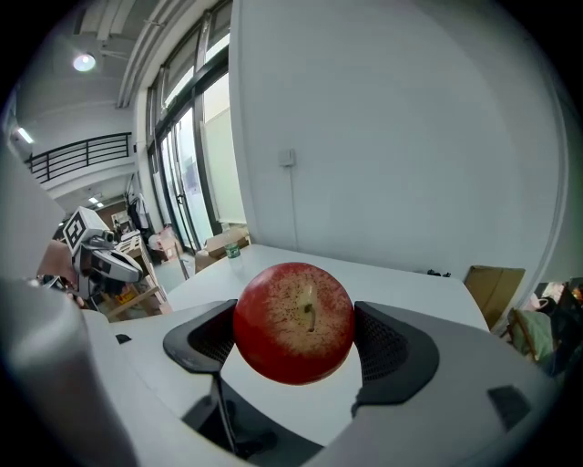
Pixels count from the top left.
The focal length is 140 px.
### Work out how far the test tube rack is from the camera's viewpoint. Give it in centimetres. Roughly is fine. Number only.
test tube rack not visible

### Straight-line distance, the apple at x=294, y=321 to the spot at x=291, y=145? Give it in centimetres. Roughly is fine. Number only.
74

